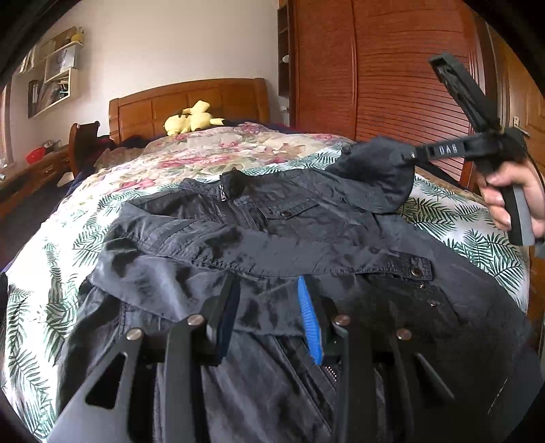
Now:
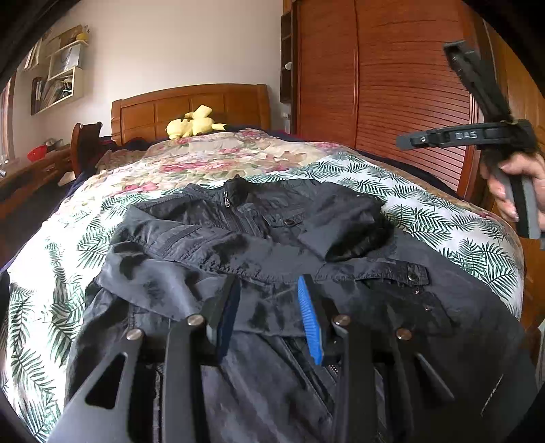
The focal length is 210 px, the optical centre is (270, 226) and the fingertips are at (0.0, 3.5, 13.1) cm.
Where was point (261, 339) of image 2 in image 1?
[252, 338]
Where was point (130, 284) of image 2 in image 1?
[122, 281]
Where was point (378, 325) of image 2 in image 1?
[379, 324]
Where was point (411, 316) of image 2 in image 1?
[415, 313]
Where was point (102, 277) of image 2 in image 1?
[94, 275]
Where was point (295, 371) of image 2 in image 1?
[288, 373]
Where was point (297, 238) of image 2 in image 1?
[295, 230]
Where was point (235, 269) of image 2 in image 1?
[228, 264]
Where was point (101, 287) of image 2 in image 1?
[93, 285]
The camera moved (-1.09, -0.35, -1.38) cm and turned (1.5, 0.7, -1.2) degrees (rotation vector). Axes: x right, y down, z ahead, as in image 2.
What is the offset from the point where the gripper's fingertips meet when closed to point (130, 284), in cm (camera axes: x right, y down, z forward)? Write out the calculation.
Same point in image 1: (122, 281)
Lens distortion: too large to triangulate
Depth ≈ 21.8 cm
Right of the camera ≈ -17.8 cm
Down from the camera ≈ 7.3 cm
From the fingertips = (right, down, depth) - fingertips = (-17.8, 7.3, 21.8) - (0.0, 3.5, 13.1) = (-17.8, 3.8, 8.7) cm
Between the fingers? no
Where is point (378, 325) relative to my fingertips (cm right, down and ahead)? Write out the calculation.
Same point in image 1: (379, 324)
Lens distortion: too large to triangulate
Depth ≈ 16.0 cm
Right of the camera ≈ 10.1 cm
Down from the camera ≈ 9.2 cm
From the fingertips = (right, down, depth) - fingertips = (10.1, 9.2, 16.0) - (0.0, 3.5, 13.1) = (10.1, 5.7, 2.9) cm
Between the fingers? no
